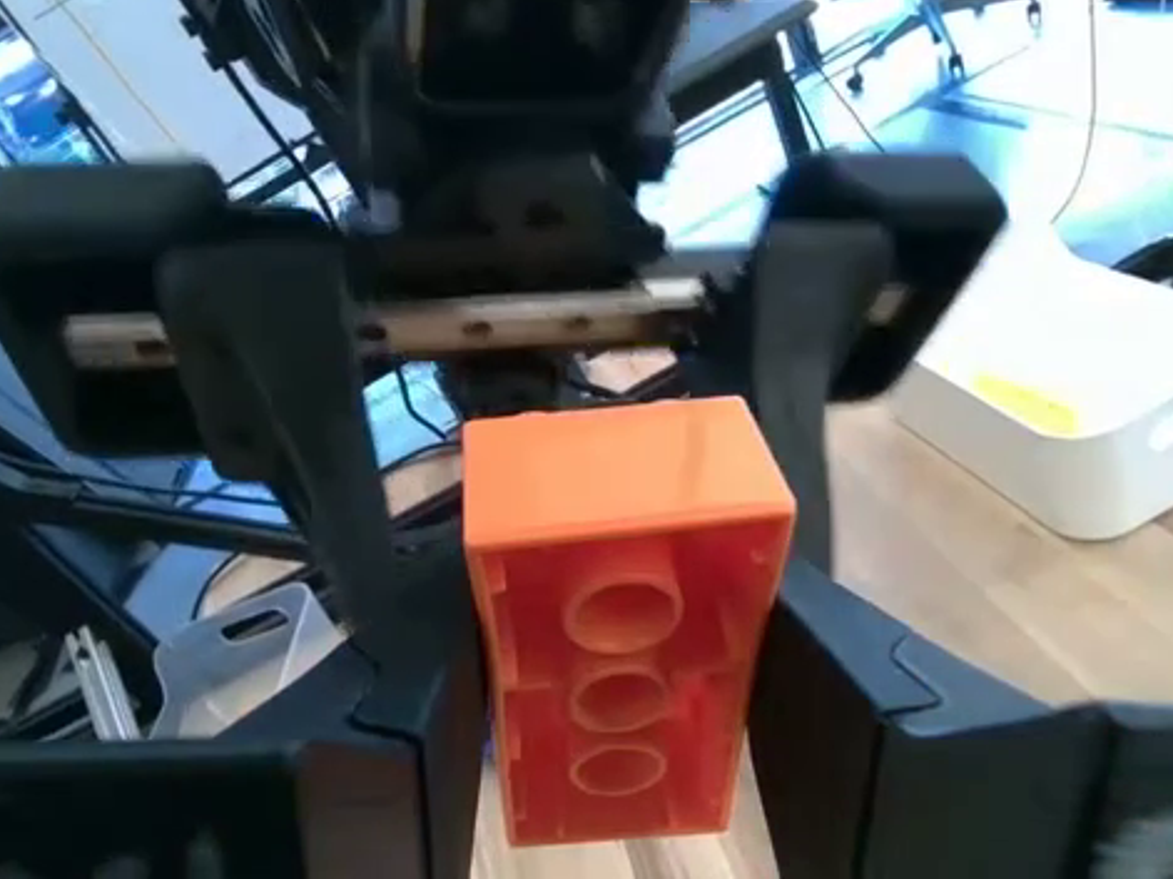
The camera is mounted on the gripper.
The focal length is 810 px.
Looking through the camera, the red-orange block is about 3 in away.
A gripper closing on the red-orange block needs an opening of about 1 in.
